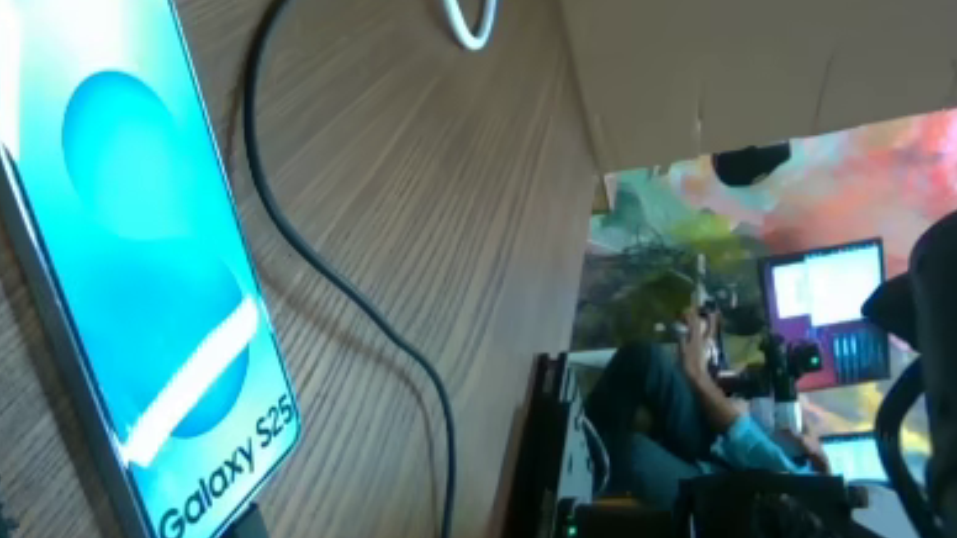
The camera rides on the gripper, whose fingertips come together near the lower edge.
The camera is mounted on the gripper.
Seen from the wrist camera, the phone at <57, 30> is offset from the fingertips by seven centimetres left.
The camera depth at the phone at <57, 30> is eighteen centimetres.
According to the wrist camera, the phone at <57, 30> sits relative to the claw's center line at four centimetres up.
